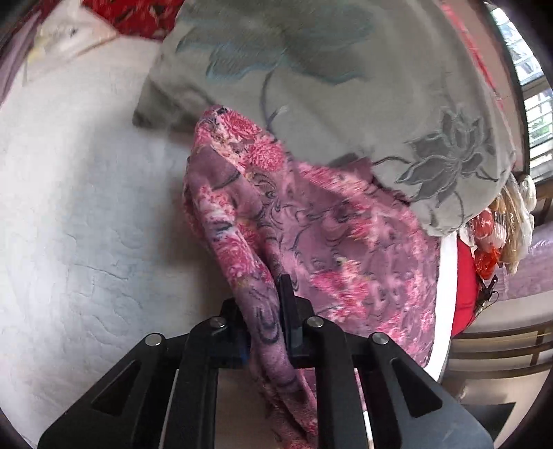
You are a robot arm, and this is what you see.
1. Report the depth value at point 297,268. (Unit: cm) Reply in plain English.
15 cm or so.
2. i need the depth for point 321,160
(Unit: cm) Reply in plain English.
Depth: 19 cm.
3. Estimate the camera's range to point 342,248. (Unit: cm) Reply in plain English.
The camera is 17 cm from point 342,248.
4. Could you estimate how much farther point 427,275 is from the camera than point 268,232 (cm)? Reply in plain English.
14 cm behind.
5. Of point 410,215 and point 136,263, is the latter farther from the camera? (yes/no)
No
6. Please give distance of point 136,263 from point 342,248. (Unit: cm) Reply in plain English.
Around 16 cm.
